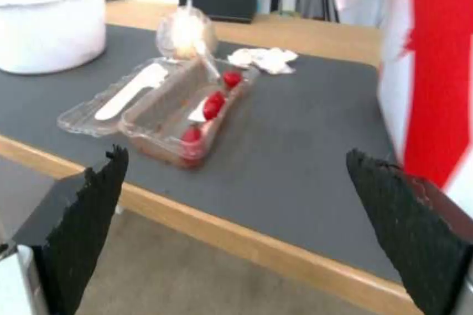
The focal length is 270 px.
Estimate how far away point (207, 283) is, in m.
1.09
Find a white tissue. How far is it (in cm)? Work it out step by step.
Position in the image: (273, 59)
Opposite edges: (229, 61), (290, 61)
Span in the image = 290 - 229 = 61 px
True span ~ 11.3 cm
Depth = focal length * true span / span in the image = 270 * 11.3 / 61 = 50.0 cm
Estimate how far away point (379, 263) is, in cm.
21.9
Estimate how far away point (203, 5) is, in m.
0.72
